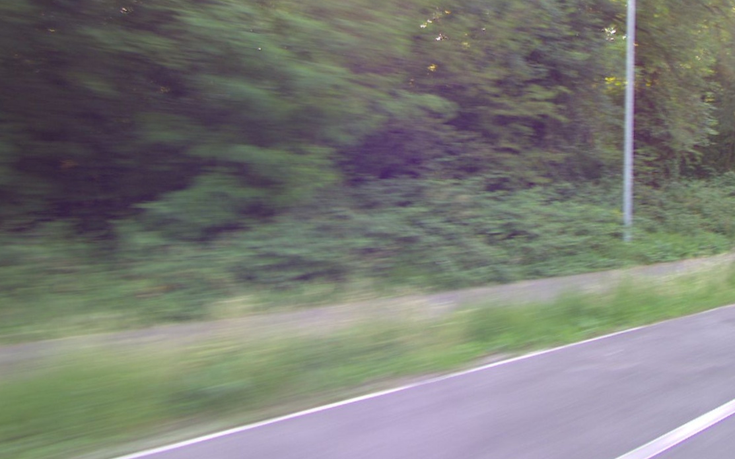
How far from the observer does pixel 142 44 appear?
31.5ft

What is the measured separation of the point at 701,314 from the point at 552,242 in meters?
6.02

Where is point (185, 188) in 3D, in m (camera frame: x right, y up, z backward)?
(-2.85, 0.61, -10.20)

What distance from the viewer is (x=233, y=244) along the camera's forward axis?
10.3 meters

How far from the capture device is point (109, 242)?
10696mm

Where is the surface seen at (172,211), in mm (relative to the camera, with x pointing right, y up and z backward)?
(-2906, 266, -9709)

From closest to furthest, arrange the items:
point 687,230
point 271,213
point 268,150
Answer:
point 268,150
point 271,213
point 687,230

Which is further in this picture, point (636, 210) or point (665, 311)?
point (636, 210)

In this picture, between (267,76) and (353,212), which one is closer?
(267,76)

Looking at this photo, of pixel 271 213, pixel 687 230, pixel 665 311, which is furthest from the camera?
pixel 687 230

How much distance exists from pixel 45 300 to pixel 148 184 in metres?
4.05

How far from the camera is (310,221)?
36.9ft

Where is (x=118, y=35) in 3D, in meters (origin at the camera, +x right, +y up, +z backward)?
(-3.76, 2.81, -9.72)

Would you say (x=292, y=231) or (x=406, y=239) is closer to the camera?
(x=292, y=231)

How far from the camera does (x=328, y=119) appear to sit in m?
11.6

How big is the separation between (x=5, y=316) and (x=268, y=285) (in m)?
3.54

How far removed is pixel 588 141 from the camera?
26.1m

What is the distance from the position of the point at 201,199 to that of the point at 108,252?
1.69 m

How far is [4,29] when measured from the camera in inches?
423

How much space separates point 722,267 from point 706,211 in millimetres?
11627

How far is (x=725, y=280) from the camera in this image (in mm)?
10911

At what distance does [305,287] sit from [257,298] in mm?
738

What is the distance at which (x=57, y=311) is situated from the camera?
7.62m
